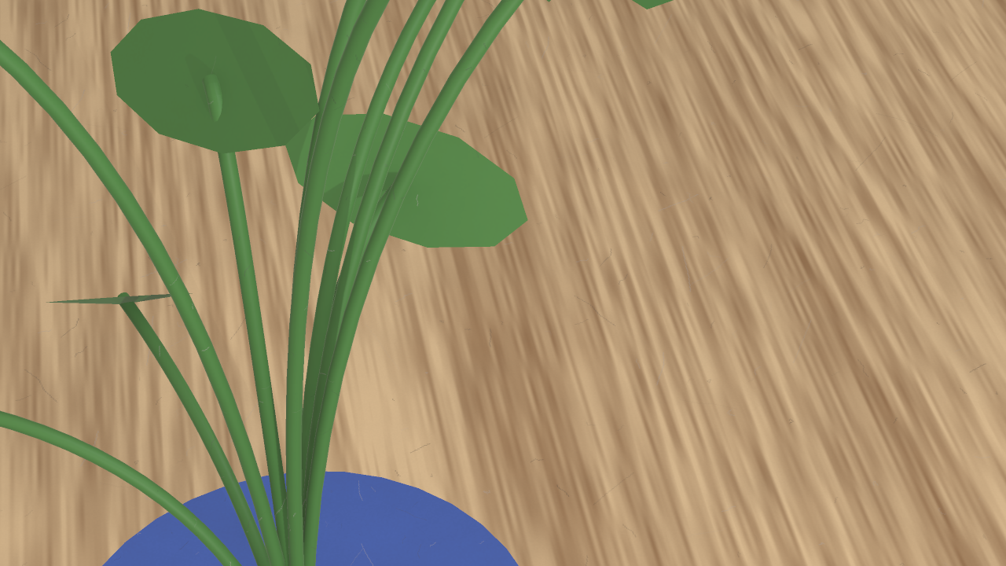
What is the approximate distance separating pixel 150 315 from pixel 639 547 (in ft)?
0.816

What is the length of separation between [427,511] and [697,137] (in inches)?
15.42

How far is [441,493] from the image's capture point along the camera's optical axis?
74.6 cm

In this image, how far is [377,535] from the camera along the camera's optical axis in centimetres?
56.6

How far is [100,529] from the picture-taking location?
733 millimetres

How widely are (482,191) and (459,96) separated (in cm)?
46.5

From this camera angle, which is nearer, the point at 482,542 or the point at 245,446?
the point at 245,446

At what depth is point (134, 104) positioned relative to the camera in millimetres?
438

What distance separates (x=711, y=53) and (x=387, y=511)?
0.464 m

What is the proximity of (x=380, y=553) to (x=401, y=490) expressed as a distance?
0.084ft

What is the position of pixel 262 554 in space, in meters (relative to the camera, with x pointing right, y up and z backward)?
(-0.068, -0.077, -0.527)

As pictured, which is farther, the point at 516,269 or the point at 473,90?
the point at 473,90

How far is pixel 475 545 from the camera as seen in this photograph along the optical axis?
0.562 m

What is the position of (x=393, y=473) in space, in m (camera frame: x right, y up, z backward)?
(-0.045, -0.078, -0.754)

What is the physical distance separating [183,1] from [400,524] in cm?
51.4

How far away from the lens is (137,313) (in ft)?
1.798

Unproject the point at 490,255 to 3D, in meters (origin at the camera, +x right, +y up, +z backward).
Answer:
(-0.006, 0.012, -0.853)

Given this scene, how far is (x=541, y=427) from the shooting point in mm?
773

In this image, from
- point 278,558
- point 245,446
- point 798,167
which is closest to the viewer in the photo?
point 245,446

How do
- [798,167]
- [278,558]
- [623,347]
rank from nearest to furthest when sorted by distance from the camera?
[278,558] < [623,347] < [798,167]

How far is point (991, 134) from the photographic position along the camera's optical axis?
3.012ft

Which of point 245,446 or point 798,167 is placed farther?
point 798,167

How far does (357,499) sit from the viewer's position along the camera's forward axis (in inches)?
22.69
